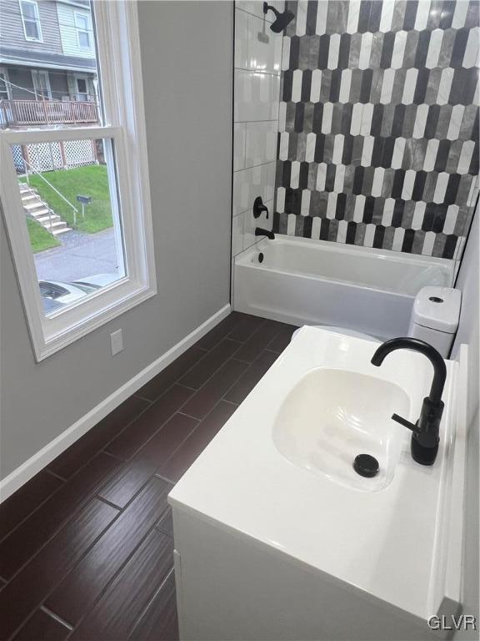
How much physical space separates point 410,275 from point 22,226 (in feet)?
9.17

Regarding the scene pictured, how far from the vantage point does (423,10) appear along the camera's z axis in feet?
9.37

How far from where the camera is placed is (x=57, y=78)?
174cm

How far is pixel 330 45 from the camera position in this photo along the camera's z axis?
3174 millimetres

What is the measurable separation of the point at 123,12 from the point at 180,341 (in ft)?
5.95

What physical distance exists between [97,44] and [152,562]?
2.15 m

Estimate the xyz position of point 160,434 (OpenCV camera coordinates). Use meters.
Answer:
(-0.41, 0.59, 2.23)

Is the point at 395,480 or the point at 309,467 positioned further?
the point at 309,467

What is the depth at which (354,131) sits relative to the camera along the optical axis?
3.32 m

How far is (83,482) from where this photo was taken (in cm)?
193

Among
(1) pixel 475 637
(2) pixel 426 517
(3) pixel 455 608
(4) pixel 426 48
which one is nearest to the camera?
(1) pixel 475 637

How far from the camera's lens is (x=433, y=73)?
2967 mm

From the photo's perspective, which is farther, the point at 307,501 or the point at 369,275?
the point at 369,275

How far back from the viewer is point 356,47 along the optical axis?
10.2ft

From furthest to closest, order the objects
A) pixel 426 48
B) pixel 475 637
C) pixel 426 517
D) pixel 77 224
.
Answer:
1. pixel 426 48
2. pixel 77 224
3. pixel 426 517
4. pixel 475 637

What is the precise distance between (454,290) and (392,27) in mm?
1896

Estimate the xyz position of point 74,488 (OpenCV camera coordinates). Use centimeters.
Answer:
(-73, 74, 190)

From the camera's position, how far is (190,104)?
2426 mm

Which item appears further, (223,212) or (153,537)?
(223,212)

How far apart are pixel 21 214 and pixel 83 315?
0.61 metres

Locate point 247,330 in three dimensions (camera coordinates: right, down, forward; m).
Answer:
(0.05, 0.08, 3.27)

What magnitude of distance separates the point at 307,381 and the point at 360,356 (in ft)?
0.73

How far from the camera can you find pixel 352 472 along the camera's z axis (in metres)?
1.14
